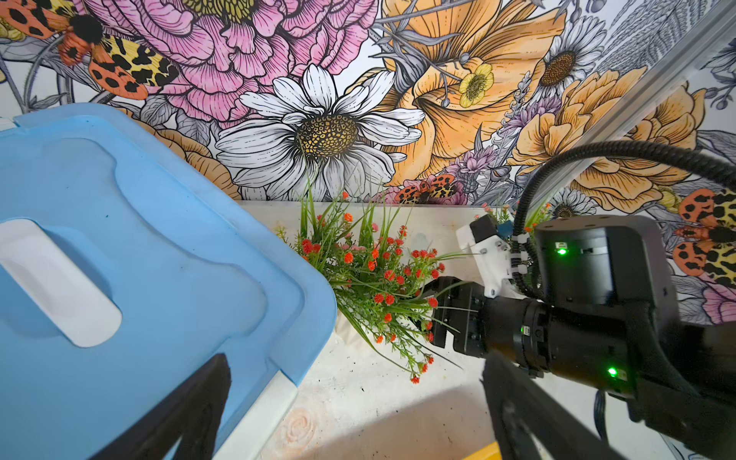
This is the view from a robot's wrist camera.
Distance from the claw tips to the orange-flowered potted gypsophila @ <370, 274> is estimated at 17cm.
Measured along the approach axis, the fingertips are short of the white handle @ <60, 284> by 7cm.
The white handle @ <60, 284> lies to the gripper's left.
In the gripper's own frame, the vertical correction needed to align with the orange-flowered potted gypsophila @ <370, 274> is 8cm down.
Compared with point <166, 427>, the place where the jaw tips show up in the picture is higher.
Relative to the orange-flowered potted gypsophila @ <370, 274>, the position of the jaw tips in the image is lower.
